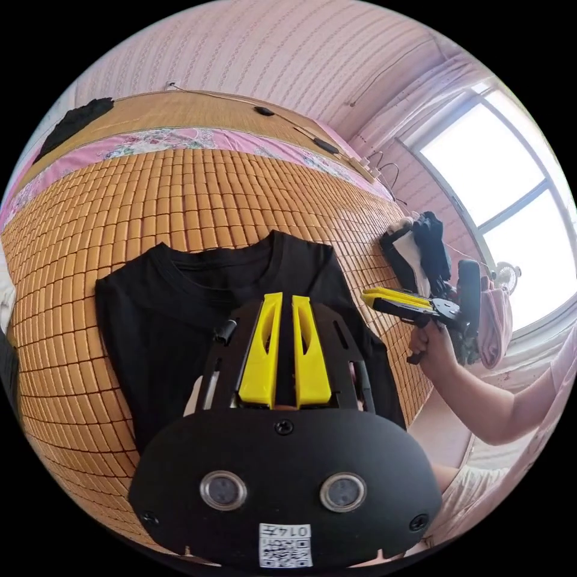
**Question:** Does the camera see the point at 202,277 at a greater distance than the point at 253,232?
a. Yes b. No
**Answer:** b

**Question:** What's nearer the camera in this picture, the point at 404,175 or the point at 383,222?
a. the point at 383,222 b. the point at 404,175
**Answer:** a

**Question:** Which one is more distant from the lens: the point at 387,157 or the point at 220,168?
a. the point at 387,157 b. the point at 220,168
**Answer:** a

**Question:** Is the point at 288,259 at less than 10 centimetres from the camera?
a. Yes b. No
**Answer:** b

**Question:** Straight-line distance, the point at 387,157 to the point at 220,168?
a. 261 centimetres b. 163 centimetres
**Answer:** b

